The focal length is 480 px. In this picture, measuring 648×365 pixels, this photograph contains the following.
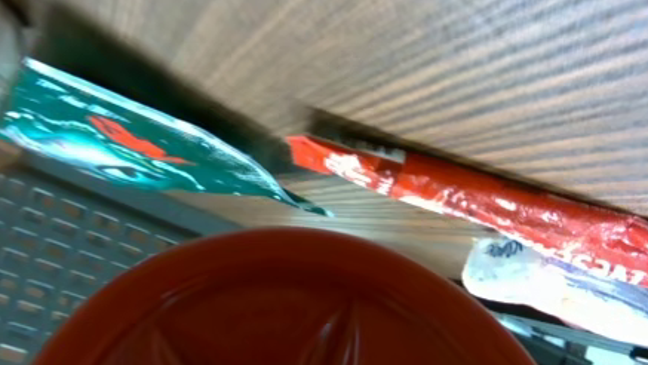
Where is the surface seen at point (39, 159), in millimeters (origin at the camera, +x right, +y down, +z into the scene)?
(-303, -25, 485)

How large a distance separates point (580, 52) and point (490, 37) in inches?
0.61

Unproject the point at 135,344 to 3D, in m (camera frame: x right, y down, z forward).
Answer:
(-0.030, 0.026, 0.073)

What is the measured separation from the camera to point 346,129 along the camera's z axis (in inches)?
6.49

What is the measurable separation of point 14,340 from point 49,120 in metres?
0.328

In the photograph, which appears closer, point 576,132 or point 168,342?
point 168,342

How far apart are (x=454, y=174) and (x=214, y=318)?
104 mm

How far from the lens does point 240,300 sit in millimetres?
81

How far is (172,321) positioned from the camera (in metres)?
0.076

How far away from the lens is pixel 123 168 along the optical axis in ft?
1.038

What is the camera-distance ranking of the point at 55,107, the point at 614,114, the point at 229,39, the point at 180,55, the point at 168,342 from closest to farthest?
the point at 168,342, the point at 614,114, the point at 229,39, the point at 180,55, the point at 55,107

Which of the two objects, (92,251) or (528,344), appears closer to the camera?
(528,344)

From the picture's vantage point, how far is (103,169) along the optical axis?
0.338m

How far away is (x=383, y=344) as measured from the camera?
0.081 metres

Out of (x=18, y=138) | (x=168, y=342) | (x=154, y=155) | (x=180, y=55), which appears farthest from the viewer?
(x=18, y=138)

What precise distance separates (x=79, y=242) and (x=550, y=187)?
481mm

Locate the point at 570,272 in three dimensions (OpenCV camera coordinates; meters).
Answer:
(0.086, 0.032, 0.176)

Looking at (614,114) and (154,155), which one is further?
(154,155)

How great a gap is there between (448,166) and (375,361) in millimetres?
93

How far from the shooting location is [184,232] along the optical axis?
55.7 cm

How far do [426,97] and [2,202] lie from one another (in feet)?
1.614

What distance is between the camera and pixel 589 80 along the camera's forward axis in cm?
9.9

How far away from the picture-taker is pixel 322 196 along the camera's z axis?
27.1 cm
